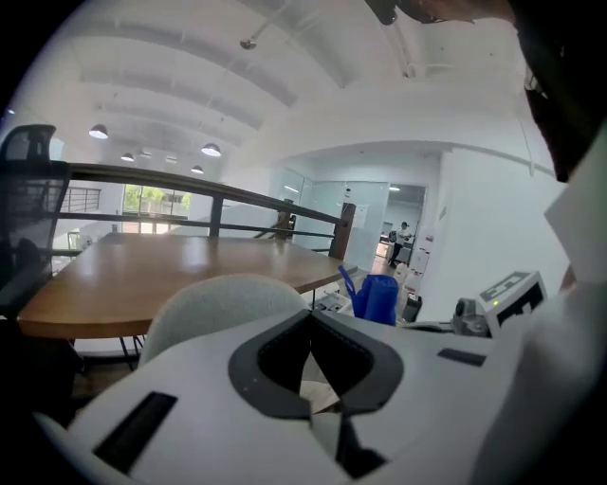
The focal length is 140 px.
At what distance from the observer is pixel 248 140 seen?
13.073ft

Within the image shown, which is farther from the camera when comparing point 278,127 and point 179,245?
point 278,127

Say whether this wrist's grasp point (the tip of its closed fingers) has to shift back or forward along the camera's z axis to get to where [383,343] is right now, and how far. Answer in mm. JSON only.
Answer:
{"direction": "back", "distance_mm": 55}

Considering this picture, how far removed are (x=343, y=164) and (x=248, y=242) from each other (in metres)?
4.016

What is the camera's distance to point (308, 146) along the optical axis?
7.538 ft

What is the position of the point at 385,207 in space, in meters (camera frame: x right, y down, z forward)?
(1.950, -0.841, 3.201)

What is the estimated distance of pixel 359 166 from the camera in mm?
3473

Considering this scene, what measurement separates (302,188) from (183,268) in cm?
442.4

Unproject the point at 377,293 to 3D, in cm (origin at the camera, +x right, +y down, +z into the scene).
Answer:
(6.7, 4.8, 12.2)

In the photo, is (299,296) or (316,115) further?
(316,115)

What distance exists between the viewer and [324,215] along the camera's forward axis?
1442mm

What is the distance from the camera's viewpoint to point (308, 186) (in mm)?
4500

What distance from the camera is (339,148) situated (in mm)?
1956

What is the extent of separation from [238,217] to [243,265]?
2026mm

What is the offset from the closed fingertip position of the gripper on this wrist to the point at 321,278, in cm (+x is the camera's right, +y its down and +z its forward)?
(4.2, 6.2, 32.5)

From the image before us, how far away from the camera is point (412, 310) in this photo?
54.63 inches

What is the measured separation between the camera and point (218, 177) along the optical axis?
17.242 feet

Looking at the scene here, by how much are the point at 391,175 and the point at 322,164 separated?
2141mm

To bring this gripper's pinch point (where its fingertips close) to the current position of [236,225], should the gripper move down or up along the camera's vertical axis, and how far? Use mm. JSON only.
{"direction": "up", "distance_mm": 156}

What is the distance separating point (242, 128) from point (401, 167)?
14.773 ft

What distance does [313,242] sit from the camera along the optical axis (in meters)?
3.990

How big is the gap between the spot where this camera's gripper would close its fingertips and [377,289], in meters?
0.062

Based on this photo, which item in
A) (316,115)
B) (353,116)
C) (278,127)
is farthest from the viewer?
(278,127)

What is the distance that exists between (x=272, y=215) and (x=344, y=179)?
7.917 ft

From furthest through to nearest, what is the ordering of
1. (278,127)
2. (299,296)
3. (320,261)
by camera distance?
1. (278,127)
2. (320,261)
3. (299,296)

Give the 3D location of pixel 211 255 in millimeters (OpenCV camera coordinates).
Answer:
(-320, 45, 435)

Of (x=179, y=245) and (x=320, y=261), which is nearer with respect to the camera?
(x=179, y=245)
